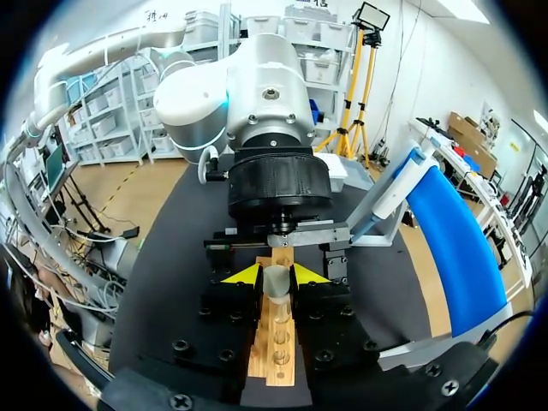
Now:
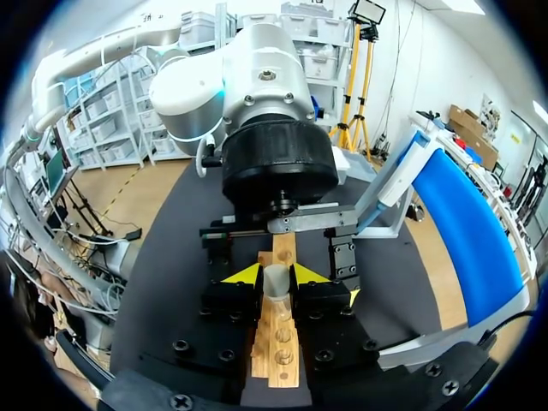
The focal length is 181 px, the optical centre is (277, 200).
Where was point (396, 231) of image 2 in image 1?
[390, 240]
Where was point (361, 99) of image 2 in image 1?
[362, 105]
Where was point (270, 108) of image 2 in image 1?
[272, 127]
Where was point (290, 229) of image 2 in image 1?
[288, 244]
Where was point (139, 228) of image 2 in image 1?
[137, 226]
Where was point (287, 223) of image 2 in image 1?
[285, 238]
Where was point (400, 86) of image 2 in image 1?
[401, 93]
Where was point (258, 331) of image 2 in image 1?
[257, 332]
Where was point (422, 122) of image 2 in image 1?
[421, 129]
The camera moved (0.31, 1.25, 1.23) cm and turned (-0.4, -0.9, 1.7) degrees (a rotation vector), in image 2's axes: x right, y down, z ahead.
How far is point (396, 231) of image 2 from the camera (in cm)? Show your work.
Same point in image 1: (390, 240)
Lens distortion: too large to triangulate
Depth ≈ 36.4 cm
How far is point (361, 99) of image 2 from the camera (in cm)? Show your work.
Same point in image 1: (362, 105)
Lens distortion: too large to triangulate
Depth ≈ 150.1 cm
